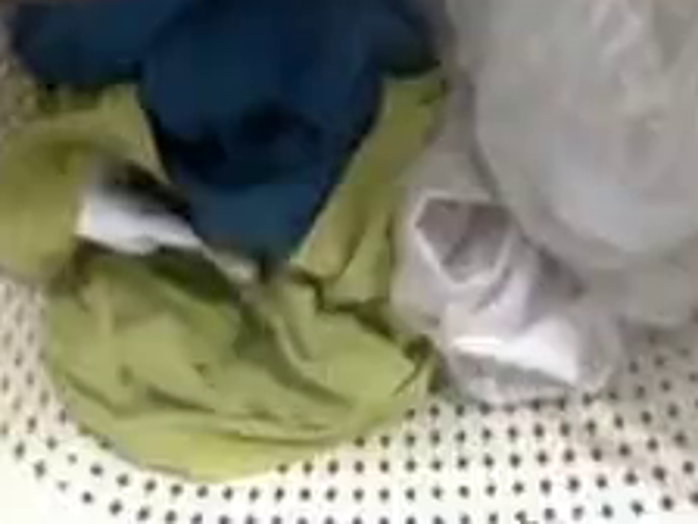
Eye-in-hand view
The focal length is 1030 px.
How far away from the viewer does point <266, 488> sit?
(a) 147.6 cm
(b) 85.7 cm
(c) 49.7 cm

(c) 49.7 cm

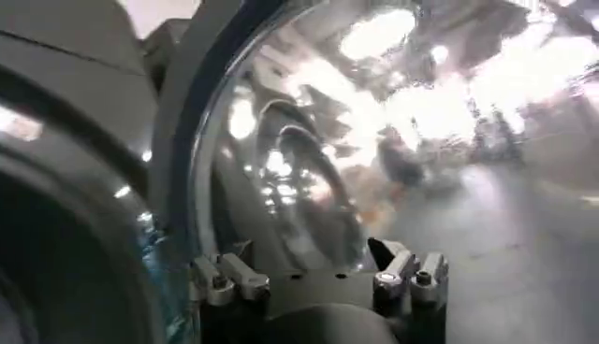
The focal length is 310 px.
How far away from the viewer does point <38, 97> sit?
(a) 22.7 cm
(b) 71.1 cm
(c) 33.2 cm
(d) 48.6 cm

(c) 33.2 cm

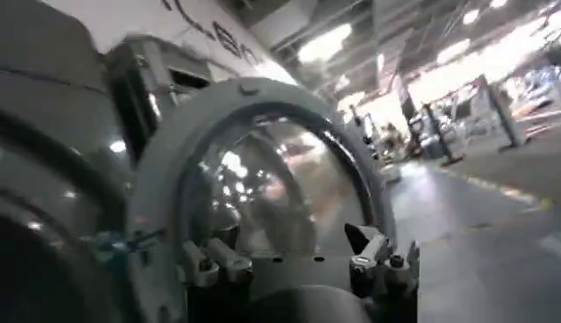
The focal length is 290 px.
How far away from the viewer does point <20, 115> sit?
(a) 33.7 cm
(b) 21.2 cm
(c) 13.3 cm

(a) 33.7 cm

